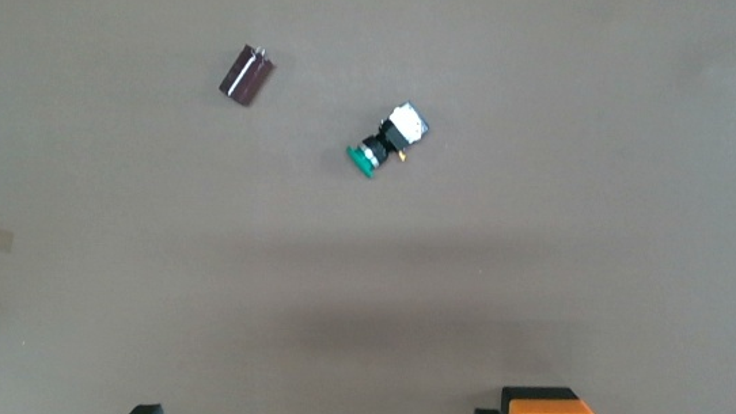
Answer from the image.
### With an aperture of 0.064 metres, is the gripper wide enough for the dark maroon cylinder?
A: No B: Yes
B

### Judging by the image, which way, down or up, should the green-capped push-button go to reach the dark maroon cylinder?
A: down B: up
B

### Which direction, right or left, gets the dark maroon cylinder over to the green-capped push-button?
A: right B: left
A

